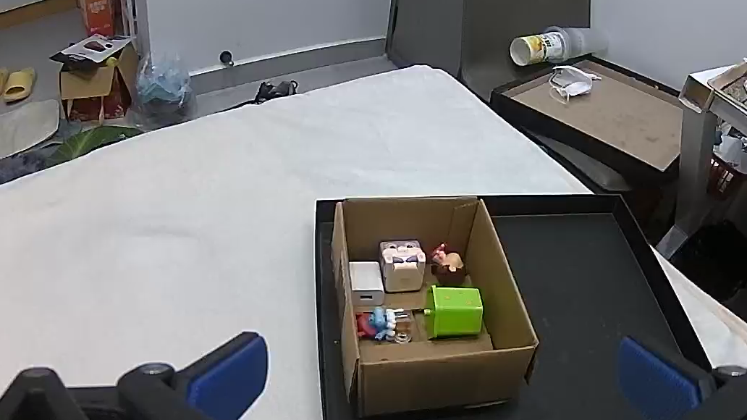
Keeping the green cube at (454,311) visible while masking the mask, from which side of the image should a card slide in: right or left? right
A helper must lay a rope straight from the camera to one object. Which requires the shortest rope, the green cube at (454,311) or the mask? the green cube
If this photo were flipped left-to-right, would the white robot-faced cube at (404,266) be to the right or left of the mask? right
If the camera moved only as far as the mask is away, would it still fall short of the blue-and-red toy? no
